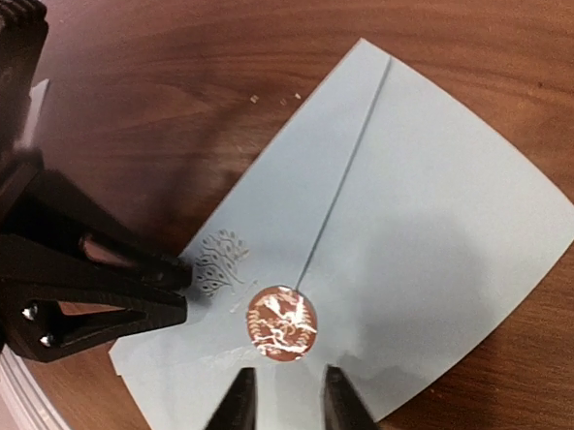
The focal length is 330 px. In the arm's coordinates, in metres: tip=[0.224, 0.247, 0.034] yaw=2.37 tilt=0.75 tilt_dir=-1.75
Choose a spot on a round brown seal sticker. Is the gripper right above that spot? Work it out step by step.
Round brown seal sticker: pixel (281, 319)
Going straight down, the gripper lands at: (321, 363)
Error right in the picture ≈ -0.016 m
Error up in the picture ≈ 0.016 m
Picture right, in the arm's axes = (cos(yaw), sin(yaw)) = (cos(2.37), sin(2.37)) = (-0.717, 0.697)
Picture up, in the arm's axes = (-sin(yaw), cos(yaw)) = (-0.697, -0.717)
Move = error right * picture right + error up * picture up = -0.016 * (-0.717, 0.697) + 0.016 * (-0.697, -0.717) = (0.000, -0.023) m
New position = tip + move = (0.224, 0.247) + (0.000, -0.023) = (0.224, 0.224) m
Distance to move = sqrt(0.000^2 + (-0.023)^2) = 0.023 m
Lined up (within 0.02 m)? 0.023 >= 0.02, so no
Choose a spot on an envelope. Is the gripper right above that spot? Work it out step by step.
Envelope: pixel (414, 234)
Going straight down, the gripper lands at: (321, 363)
Error right in the picture ≈ 0.035 m
Error up in the picture ≈ 0.047 m
Picture right, in the arm's axes = (cos(yaw), sin(yaw)) = (cos(2.37), sin(2.37)) = (-0.717, 0.697)
Picture up, in the arm's axes = (-sin(yaw), cos(yaw)) = (-0.697, -0.717)
Move = error right * picture right + error up * picture up = 0.035 * (-0.717, 0.697) + 0.047 * (-0.697, -0.717) = (-0.058, -0.009) m
New position = tip + move = (0.224, 0.247) + (-0.058, -0.009) = (0.166, 0.238) m
Distance to move = sqrt((-0.058)^2 + (-0.009)^2) = 0.059 m
Lined up (within 0.02 m)? 0.059 >= 0.02, so no
